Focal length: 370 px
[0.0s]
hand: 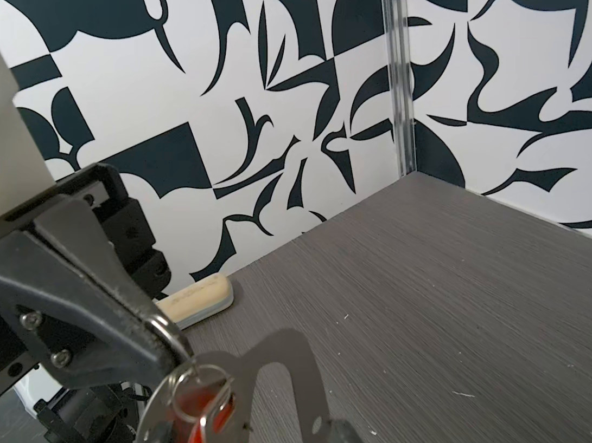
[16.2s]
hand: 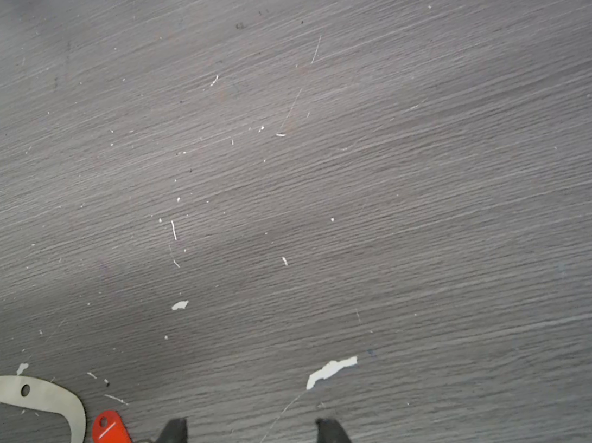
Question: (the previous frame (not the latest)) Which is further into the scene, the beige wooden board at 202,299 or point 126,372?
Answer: The beige wooden board at 202,299 is farther.

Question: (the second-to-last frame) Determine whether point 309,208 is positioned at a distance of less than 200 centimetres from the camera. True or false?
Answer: true

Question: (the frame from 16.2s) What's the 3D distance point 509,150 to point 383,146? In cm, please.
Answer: Around 8 centimetres.

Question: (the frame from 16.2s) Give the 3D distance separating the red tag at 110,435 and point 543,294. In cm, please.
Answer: approx 28 centimetres

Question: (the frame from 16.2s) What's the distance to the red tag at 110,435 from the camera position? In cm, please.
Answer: Somewhere near 23 centimetres.

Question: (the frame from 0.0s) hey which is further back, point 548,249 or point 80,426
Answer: The more distant is point 548,249.

